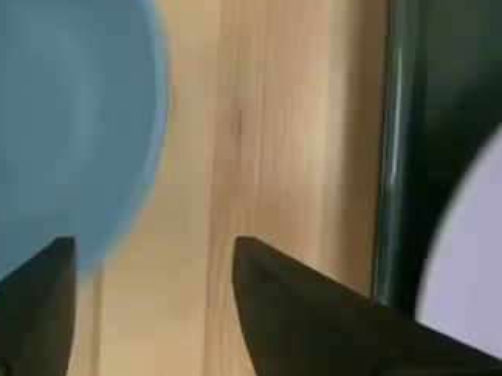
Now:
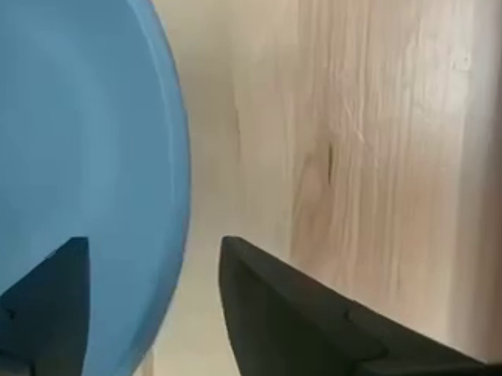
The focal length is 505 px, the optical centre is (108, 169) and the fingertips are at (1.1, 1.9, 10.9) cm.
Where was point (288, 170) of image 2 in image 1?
[210, 134]
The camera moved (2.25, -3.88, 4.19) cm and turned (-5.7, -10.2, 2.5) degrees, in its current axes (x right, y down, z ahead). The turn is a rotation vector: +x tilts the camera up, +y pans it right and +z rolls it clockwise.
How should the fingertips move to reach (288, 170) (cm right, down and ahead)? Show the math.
Match in image 1: (210, 134)
Lens distortion: small
Corrected for the turn = (210, 134) rotated by (5.7, 10.2, -2.5) degrees = (307, 73)
Parallax in y = 73 - 170 = -97 px
Pixels from centre = 73 - 169 = -96 px
Depth = (focal length * move down - pixels from centre * move ahead) / parallax = (505 * (-3.88) - (-96) * 4.19) / (-97) = (-1959.4 - (-402.24)) / (-97) = -1557.16 / (-97) = 16.1 cm
Right of the camera = (x - centre x) * depth / focal length = (288 - 108) * 16.1 / 505 = 5.7 cm
Down from the camera = (y - centre y) * depth / focal length = (170 - 169) * 16.1 / 505 = 0.0 cm
From the fingertips = (right, down, depth) - fingertips = (5.7, 0.0, 16.1) - (1.1, 1.9, 10.9) = (4.6, -1.9, 5.2) cm
If I closed now, would that point be between the fingertips? no
